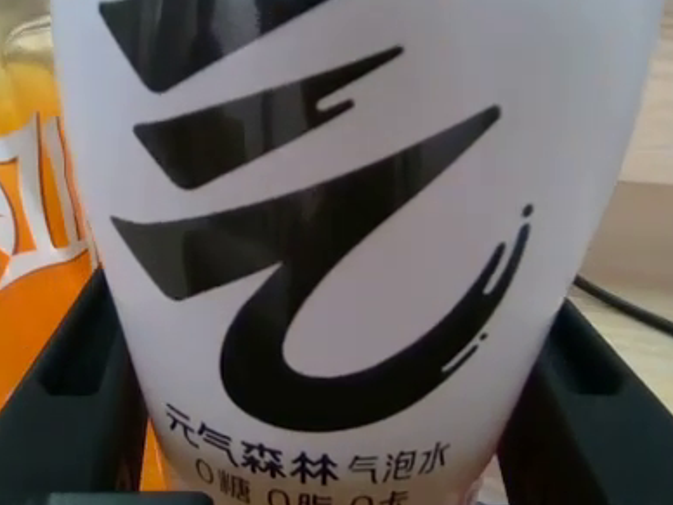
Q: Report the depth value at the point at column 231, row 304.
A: 2.4 inches
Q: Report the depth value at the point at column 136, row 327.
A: 2.8 inches
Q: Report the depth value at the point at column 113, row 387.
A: 3.1 inches
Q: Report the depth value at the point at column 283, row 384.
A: 2.6 inches
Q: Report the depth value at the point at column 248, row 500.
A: 3.1 inches
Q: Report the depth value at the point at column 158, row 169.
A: 2.2 inches
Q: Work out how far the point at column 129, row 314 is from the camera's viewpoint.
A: 2.8 inches
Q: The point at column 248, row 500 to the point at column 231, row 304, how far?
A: 1.3 inches
